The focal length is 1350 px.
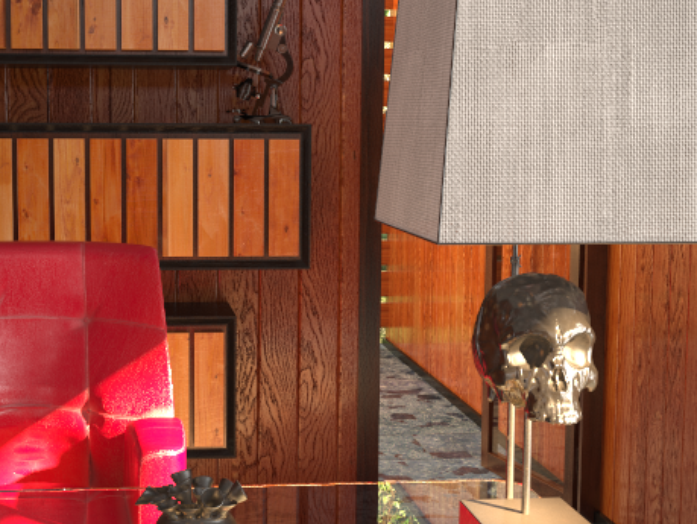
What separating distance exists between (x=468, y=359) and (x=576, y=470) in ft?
4.92

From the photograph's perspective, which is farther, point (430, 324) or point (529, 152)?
point (430, 324)

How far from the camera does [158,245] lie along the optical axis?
356 cm

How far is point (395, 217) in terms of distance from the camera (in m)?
1.46

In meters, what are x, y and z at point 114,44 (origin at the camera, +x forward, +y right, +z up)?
(3.46, -0.61, 0.56)

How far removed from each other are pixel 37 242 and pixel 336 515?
112 centimetres

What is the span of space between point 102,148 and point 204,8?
450mm

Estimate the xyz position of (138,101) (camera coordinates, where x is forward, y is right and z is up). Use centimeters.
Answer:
(380, -60, 46)

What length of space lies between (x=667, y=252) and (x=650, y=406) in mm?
435

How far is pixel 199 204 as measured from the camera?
11.6 ft

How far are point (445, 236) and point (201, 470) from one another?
279 centimetres

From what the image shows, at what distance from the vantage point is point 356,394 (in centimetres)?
399

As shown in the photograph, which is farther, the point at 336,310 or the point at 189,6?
the point at 336,310

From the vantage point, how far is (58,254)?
2.76 m

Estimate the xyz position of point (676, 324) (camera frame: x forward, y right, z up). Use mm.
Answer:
(3576, 853, -163)

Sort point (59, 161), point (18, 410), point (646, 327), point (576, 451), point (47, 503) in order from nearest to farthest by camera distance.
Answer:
point (47, 503)
point (18, 410)
point (59, 161)
point (646, 327)
point (576, 451)

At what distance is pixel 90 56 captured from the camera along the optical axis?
11.4 ft

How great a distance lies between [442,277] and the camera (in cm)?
611

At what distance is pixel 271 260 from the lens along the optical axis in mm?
3613

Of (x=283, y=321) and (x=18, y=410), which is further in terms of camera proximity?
(x=283, y=321)

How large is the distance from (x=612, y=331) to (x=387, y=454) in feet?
4.01

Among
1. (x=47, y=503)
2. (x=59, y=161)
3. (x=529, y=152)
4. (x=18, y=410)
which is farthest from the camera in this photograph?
(x=59, y=161)

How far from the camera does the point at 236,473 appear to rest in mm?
3954
